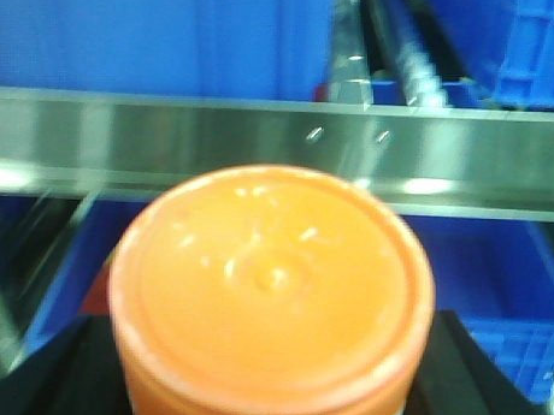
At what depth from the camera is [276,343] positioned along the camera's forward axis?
0.080 metres

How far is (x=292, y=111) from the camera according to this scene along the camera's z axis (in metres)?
0.493

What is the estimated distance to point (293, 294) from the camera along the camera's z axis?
0.085 m

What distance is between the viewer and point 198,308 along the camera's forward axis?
83 mm

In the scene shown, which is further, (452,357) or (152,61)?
(152,61)

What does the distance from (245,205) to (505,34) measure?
1.465 ft

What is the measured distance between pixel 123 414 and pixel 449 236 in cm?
128.4

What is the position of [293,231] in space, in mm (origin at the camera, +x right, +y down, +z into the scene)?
(2, 4, 94)

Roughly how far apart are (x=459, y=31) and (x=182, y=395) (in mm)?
711

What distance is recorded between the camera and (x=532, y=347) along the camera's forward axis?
90.3cm

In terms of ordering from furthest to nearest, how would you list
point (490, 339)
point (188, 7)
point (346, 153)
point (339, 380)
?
point (490, 339) > point (346, 153) > point (188, 7) > point (339, 380)

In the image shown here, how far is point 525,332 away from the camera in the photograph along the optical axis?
0.891 metres

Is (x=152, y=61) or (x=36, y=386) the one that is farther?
(x=152, y=61)

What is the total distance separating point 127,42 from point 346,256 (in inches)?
15.92

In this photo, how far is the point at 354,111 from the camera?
1.645 ft

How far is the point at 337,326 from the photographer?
82mm

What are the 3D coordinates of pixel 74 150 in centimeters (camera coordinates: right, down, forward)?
(-18.1, -5.0, 52.7)

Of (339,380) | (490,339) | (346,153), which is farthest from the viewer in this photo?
(490,339)

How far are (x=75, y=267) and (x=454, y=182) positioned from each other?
0.728 meters

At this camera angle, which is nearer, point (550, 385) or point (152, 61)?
point (152, 61)

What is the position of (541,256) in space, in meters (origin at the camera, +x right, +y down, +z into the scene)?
(0.437, 0.081, 1.024)

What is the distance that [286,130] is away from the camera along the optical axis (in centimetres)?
50.2
